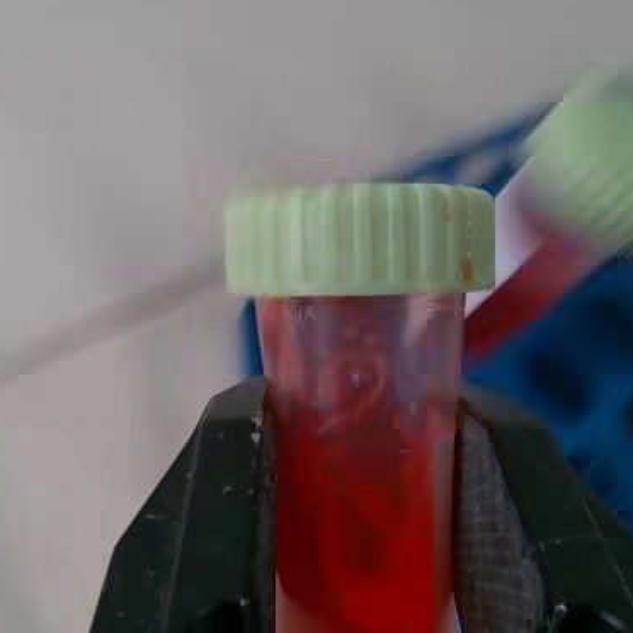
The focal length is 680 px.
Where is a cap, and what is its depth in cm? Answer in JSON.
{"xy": [361, 239], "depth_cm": 7.6}
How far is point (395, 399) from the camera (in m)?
0.081
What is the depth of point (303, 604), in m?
0.088
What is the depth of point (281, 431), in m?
0.088
